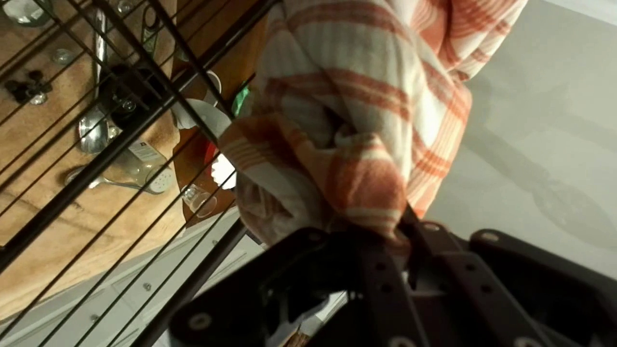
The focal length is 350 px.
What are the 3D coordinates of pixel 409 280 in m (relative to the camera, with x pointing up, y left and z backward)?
(-0.039, -0.037, -0.131)

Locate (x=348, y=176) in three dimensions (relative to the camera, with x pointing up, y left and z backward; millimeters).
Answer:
(-1, -13, -119)

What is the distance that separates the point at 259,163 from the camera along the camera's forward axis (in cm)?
14.1

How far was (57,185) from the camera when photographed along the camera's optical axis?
1.675 feet

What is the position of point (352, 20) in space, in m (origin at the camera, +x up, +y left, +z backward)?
(0.055, -0.015, -0.125)

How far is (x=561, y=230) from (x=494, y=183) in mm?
412

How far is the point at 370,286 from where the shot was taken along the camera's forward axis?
0.089 m

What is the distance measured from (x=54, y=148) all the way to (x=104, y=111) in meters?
0.080

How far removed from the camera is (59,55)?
41.9 cm

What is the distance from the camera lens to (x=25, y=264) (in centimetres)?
54.7

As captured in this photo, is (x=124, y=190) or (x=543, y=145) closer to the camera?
(x=124, y=190)

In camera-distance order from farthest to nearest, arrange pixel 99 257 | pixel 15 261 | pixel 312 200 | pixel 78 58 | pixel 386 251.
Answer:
pixel 99 257, pixel 15 261, pixel 78 58, pixel 312 200, pixel 386 251

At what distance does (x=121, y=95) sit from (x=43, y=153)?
12.4 cm

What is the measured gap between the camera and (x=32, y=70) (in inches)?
15.98

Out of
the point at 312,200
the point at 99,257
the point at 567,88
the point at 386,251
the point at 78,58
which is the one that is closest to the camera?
the point at 386,251

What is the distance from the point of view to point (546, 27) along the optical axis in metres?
1.835

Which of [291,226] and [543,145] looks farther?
[543,145]

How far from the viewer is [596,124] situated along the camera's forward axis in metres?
1.790

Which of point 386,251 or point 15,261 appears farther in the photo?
point 15,261

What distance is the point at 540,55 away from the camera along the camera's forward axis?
1.867 m

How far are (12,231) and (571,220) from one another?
230.1 centimetres

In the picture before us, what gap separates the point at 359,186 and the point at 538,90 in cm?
219.3

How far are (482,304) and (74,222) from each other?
2.132 ft
